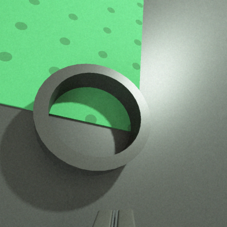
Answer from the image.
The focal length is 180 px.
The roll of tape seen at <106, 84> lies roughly 11.8 centimeters from the fingertips.
